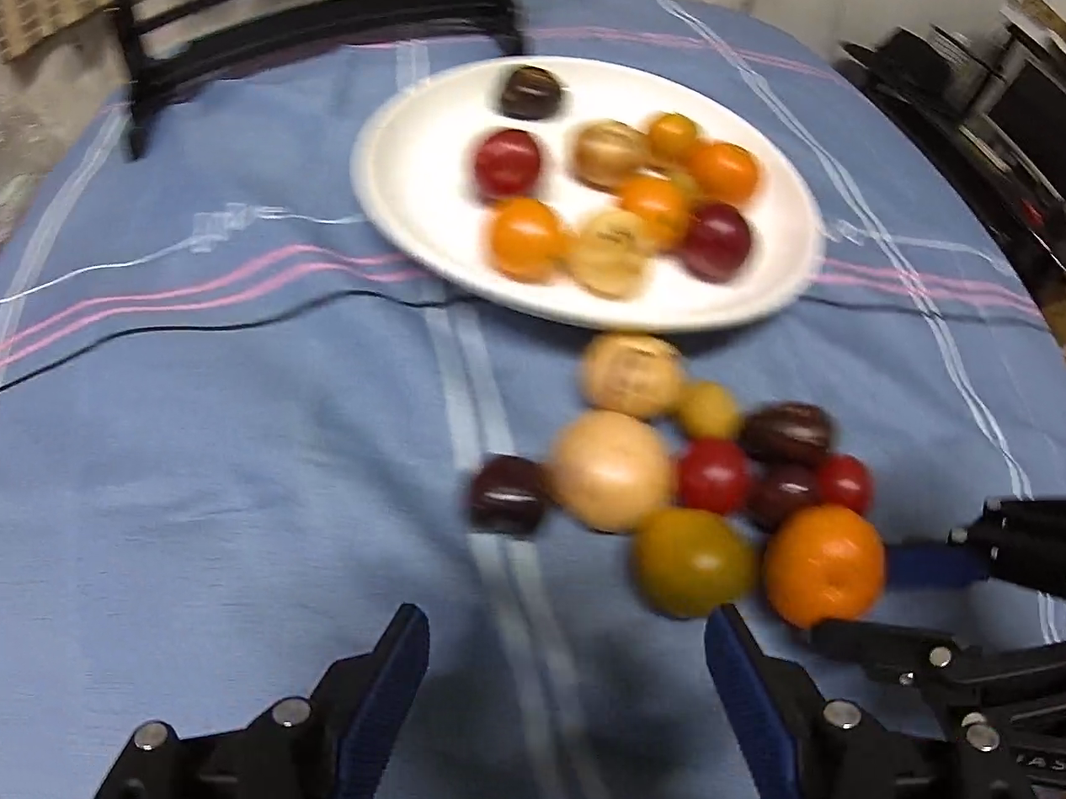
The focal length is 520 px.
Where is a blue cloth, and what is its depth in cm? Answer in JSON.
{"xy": [221, 457], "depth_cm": 17.6}
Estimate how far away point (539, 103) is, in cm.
26.8
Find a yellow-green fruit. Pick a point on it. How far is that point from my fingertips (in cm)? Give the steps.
Where the fingertips would meet: pixel (563, 611), depth ≈ 13.1 cm
Yellow-green fruit: pixel (693, 564), depth ≈ 16.3 cm
Ahead = object depth - fingertip depth = 16.3 - 13.1 = 3.2 cm
Right of the fingertips ≈ 4.2 cm
Down from the fingertips ≈ -0.6 cm
Distance = sqrt(ahead^2 + right^2 + down^2) = sqrt(3.2^2 + 4.2^2 + (-0.6)^2) = 5.3 cm
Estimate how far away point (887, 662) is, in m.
0.130
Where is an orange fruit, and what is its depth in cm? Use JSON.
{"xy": [722, 168], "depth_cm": 24.2}
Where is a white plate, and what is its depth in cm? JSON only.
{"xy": [413, 153], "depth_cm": 24.0}
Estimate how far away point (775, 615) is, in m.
0.186
